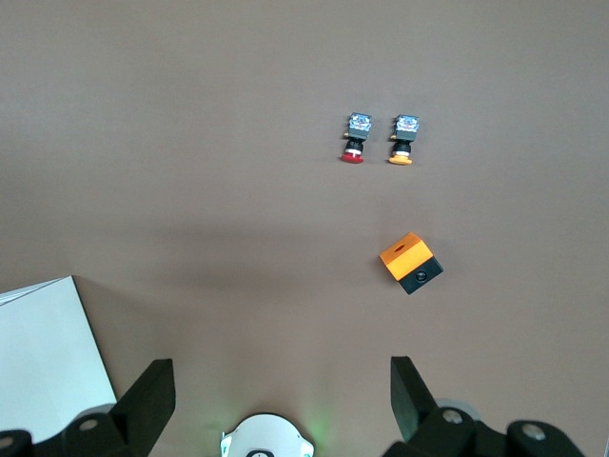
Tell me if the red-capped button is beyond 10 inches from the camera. yes
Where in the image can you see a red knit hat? This photo doesn't show any red knit hat.
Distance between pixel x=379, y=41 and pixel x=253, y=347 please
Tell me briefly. Straight line: 23.5 inches.
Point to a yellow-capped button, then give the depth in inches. x=403, y=139, 24.1 inches
